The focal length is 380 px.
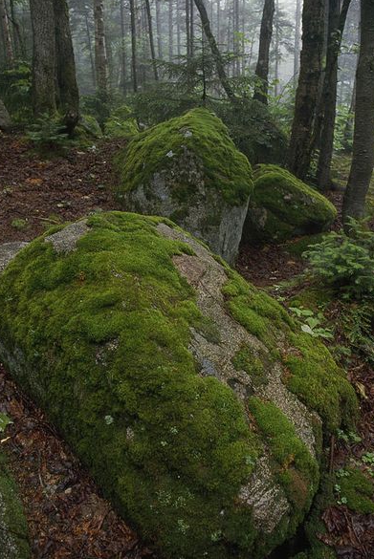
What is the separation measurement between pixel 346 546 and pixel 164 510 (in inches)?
50.6

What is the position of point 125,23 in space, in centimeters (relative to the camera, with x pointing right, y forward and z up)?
(-554, 3442, 2332)

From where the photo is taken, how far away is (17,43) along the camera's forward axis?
73.3ft

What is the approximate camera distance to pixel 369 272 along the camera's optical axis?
5061 millimetres

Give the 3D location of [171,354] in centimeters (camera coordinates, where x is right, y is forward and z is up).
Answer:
(-11, 284, -56)

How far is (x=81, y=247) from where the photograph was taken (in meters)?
3.56

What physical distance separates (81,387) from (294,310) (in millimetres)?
3047

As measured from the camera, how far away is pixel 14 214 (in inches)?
260

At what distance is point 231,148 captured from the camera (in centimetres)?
709

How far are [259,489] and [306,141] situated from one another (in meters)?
8.86

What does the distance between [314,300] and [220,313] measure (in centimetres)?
224

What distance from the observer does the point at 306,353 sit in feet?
12.2

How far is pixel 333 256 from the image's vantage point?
17.1 feet

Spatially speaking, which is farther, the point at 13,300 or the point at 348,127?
the point at 348,127

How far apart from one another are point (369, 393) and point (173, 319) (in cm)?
241

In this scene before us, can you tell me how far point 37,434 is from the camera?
3.09 metres

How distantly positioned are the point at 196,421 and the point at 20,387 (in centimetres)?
172

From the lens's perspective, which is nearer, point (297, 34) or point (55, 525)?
point (55, 525)

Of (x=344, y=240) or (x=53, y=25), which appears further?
(x=53, y=25)

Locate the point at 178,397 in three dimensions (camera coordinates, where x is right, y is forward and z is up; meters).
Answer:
(-0.06, 2.61, -0.80)

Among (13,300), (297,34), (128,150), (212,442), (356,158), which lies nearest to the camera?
(212,442)

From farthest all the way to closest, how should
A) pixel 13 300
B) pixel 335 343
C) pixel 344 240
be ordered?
pixel 344 240 → pixel 335 343 → pixel 13 300

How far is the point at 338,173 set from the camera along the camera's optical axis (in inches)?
530
